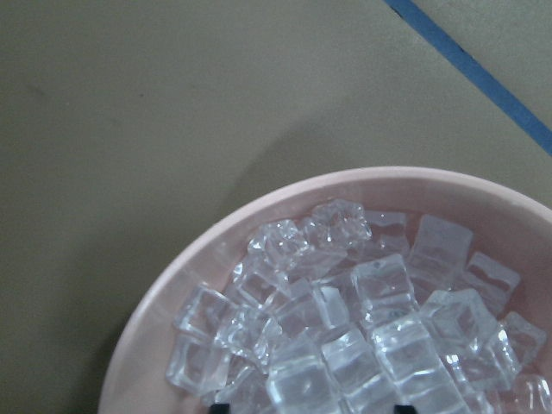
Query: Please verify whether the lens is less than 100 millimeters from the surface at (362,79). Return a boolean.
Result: False
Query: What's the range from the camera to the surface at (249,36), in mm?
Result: 222 millimeters.
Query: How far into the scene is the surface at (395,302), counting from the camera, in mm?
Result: 177 millimeters.
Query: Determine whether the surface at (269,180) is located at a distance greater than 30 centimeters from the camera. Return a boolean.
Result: False
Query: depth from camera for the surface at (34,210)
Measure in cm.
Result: 23.1 centimeters.
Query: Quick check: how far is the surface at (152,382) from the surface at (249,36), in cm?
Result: 18.2 centimeters.
